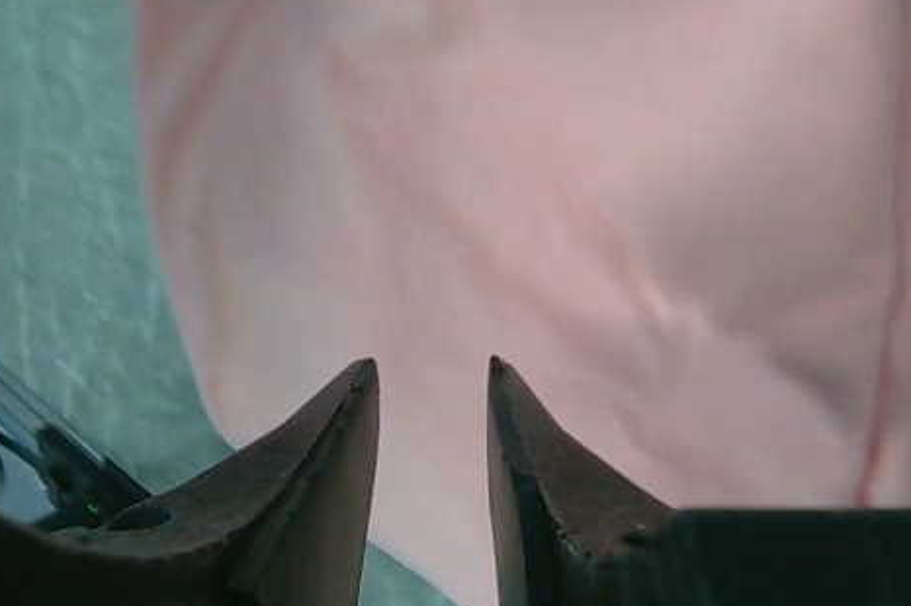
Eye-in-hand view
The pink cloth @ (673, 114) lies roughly 74 millimeters from the fingertips.
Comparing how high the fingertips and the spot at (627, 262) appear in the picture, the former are lower.
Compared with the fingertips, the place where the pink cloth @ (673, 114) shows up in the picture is higher.
